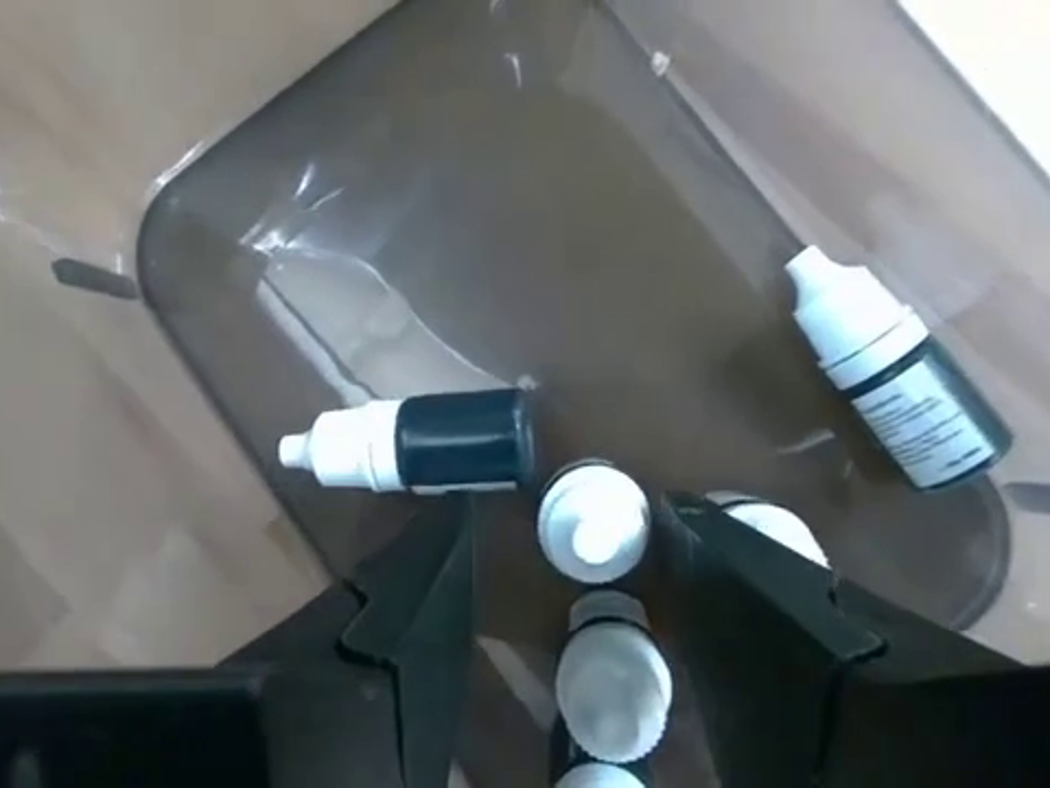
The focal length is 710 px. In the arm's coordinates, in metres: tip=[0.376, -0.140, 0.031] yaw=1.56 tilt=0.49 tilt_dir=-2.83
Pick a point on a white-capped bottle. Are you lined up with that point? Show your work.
White-capped bottle: pixel (589, 522)
Spot straight below the gripper: (574, 516)
Error right in the image ≈ 0.003 m
Error up in the image ≈ -0.001 m
Image right, in the arm's axes = (cos(yaw), sin(yaw)) = (cos(1.56), sin(1.56)) = (0.011, 1.000)
Image up, in the arm's axes = (-sin(yaw), cos(yaw)) = (-1.000, 0.011)
Move = error right × image right + error up × image up = 0.003 × (0.011, 1.000) + (-0.001) × (-1.000, 0.011) = (0.001, 0.003) m
Goal = tip + move = (0.376, -0.140) + (0.001, 0.003) = (0.377, -0.137) m
Length of the move = √(0.001² + 0.003²) = 0.003 m
Lined up (within 0.02 m)? 0.003 < 0.02, so yes
